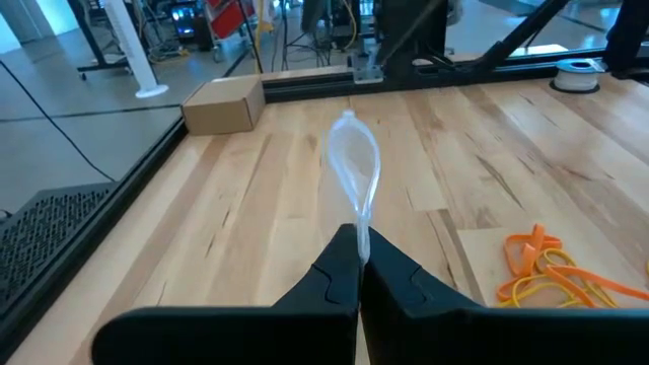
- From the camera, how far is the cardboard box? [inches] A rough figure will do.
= 19
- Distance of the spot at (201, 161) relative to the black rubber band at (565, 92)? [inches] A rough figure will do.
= Can't see any black rubber band.
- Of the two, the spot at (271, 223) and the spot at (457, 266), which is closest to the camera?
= spot at (457, 266)
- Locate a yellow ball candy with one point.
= Yellow ball candy not visible.
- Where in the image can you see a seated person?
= Not in frame.
